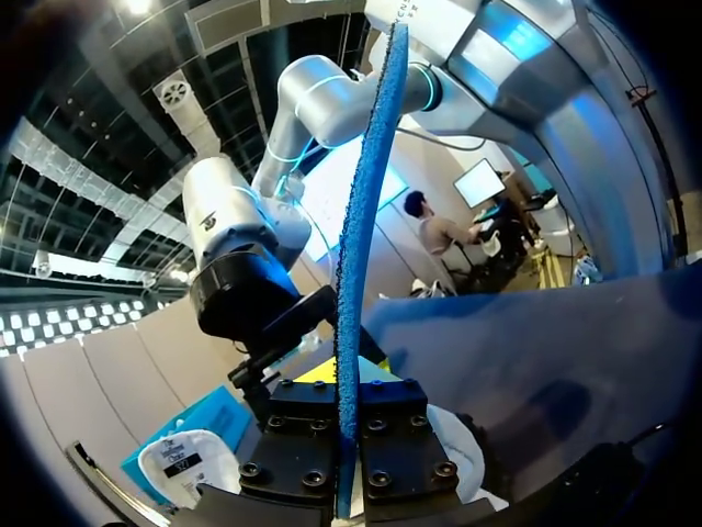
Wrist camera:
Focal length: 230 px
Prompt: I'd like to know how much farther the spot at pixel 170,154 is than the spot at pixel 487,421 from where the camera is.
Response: 281.8 cm

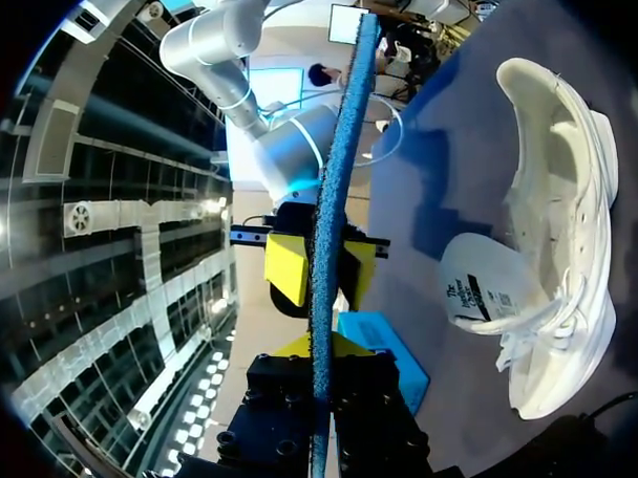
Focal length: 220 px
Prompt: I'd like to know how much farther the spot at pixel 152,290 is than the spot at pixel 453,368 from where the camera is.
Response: 350.8 cm

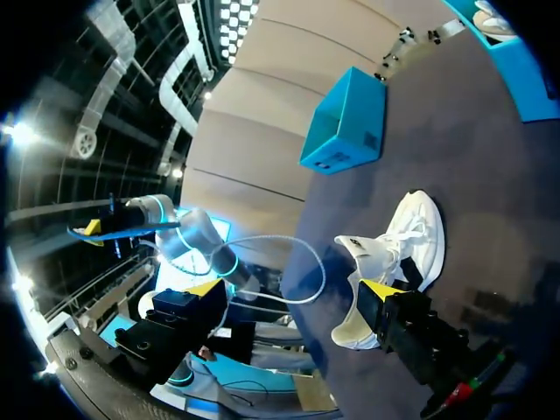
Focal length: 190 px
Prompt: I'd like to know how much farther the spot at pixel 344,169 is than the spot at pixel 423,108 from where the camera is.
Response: 34.4 cm

